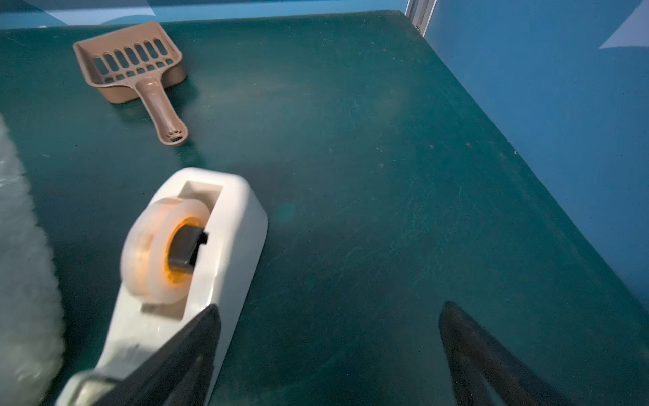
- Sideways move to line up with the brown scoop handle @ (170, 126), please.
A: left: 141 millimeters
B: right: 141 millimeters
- A
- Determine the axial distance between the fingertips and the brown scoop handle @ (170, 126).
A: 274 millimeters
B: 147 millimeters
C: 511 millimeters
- B
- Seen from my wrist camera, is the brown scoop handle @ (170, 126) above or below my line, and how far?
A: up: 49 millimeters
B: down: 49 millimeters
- A
